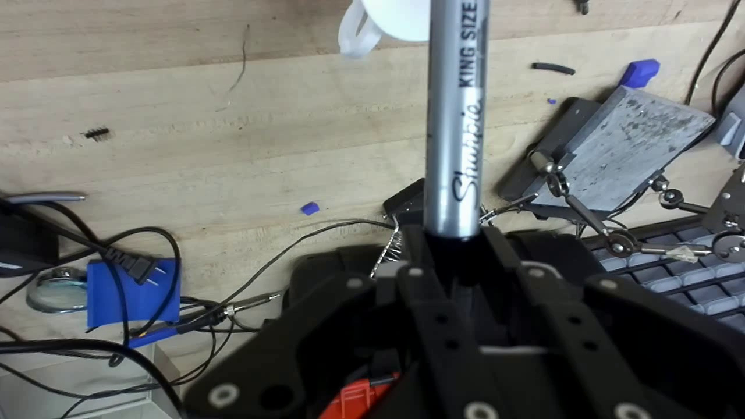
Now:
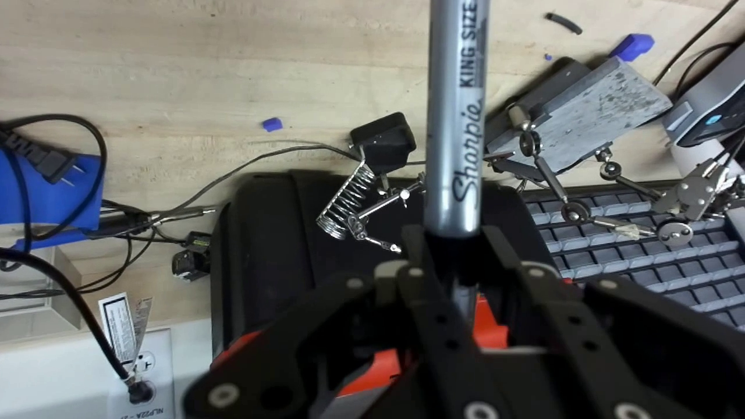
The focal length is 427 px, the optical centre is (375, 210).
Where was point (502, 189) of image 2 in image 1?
[558, 237]
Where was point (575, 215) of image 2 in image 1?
[619, 247]
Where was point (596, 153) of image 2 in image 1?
[650, 184]
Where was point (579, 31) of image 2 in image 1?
[573, 72]
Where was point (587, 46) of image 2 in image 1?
[589, 83]
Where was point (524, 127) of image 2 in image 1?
[548, 169]
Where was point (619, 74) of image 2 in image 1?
[630, 101]
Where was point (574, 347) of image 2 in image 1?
on the gripper
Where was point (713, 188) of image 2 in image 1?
out of view
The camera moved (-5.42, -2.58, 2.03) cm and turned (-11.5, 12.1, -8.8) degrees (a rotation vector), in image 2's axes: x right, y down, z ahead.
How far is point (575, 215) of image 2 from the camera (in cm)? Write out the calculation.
Same point in image 1: (619, 247)
Lens distortion: small
Corrected for the turn = (619, 247) rotated by (11.5, -12.1, 8.8) degrees = (509, 189)
Shift in x = 509 - 575 = -66 px
Pixels from centre = 509 - 375 = 134 px
Depth = (focal length · move right - pixels from centre · move ahead) / shift = (427 · (-5.42) - 134 · 2.03) / (-66) = (-2314.34 - 272.02) / (-66) = -2586.36 / (-66) = 39.2 cm
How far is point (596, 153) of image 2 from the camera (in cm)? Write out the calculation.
Same point in image 1: (650, 184)
Lens distortion: small
Corrected for the turn = (650, 184) rotated by (11.5, -12.1, 8.8) degrees = (548, 136)
Shift in x = 548 - 596 = -48 px
Pixels from centre = 548 - 375 = 173 px
Depth = (focal length · move right - pixels from centre · move ahead) / shift = (427 · (-5.42) - 173 · 2.03) / (-48) = (-2314.34 - 351.19) / (-48) = -2665.53 / (-48) = 55.5 cm
